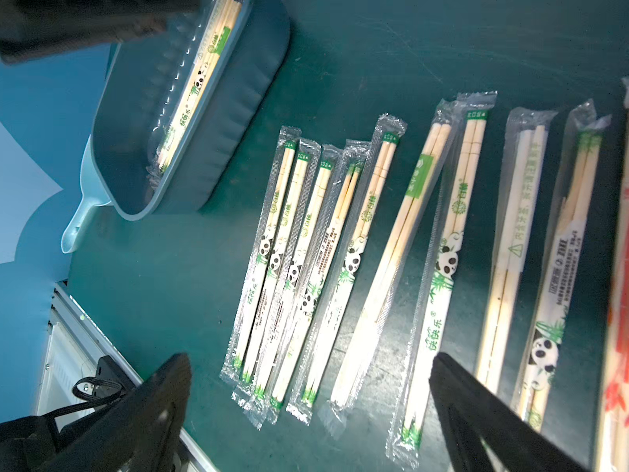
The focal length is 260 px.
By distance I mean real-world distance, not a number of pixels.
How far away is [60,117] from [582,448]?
25.86 inches

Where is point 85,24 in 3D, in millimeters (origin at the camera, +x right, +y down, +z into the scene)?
(-83, -71, 90)

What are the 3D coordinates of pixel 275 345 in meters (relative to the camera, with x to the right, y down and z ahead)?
(-0.035, 0.090, 0.235)

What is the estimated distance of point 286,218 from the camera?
234 mm

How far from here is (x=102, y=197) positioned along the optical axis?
1.177 feet

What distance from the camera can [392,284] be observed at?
0.19m

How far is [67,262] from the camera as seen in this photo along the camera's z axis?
0.47 m

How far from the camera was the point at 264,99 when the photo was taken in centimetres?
25.2

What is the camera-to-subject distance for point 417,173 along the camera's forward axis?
0.18m

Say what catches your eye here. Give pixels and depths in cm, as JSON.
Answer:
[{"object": "paired disposable chopsticks", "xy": [443, 262], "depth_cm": 17.4}, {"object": "storage box", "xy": [238, 122], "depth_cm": 24.4}]

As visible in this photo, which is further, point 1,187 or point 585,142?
point 1,187

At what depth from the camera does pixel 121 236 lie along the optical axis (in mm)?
366

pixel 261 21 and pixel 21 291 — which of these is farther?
pixel 21 291

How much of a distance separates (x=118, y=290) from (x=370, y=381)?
1.179 feet

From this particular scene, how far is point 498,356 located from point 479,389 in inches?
3.97

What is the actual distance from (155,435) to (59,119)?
52.9cm

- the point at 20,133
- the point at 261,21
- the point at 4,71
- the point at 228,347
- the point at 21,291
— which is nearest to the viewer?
the point at 261,21

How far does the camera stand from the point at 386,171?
0.19 meters
